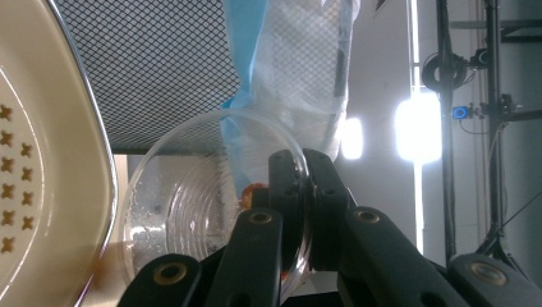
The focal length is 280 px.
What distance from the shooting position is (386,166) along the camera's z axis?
253.9 cm

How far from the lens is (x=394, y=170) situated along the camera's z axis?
2498 mm

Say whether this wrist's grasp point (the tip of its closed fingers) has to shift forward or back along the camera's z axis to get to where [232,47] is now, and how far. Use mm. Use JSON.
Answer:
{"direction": "forward", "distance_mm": 35}

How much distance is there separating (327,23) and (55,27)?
0.426 feet

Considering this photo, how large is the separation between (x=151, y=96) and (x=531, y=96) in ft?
8.399

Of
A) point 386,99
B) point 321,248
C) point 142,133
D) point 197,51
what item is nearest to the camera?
point 321,248

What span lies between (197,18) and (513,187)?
250.4 centimetres

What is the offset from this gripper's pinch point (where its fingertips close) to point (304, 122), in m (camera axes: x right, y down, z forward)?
(0.014, -0.027, 0.070)

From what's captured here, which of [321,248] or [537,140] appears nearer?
[321,248]

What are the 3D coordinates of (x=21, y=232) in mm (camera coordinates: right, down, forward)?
(-110, 35, 122)

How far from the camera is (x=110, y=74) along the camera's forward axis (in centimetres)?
17.7

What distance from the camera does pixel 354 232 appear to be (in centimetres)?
6.4

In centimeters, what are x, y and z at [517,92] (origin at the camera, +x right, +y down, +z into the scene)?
(172.6, -42.4, 193.2)

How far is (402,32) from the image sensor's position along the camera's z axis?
82.21 inches

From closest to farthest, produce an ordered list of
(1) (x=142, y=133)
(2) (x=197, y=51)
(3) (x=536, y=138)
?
(2) (x=197, y=51) → (1) (x=142, y=133) → (3) (x=536, y=138)

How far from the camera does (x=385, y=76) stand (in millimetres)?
2272

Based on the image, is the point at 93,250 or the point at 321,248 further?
the point at 93,250

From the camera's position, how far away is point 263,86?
161 millimetres

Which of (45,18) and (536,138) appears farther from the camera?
(536,138)

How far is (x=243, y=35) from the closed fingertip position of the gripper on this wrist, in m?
0.078

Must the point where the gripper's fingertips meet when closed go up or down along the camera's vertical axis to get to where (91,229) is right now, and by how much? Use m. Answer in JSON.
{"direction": "down", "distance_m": 0.033}

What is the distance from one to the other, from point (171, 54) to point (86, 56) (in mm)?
53

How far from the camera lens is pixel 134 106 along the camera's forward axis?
19.7 centimetres

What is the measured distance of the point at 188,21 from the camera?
16.5 centimetres

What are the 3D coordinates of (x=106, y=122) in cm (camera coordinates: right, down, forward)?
(-12.3, -2.3, 20.8)

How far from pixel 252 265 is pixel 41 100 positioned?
0.133 m

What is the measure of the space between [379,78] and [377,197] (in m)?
1.129
